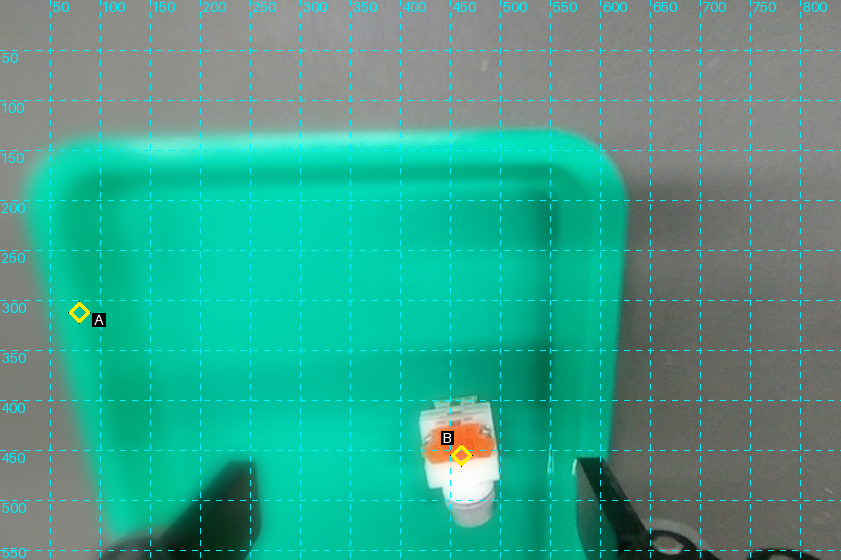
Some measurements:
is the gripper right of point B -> no
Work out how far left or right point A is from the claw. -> Probably 16.4cm left.
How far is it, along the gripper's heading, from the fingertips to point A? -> Approximately 9.1cm.
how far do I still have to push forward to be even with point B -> About 10.4cm, forward only.
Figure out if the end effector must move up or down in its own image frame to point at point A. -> The answer is up.
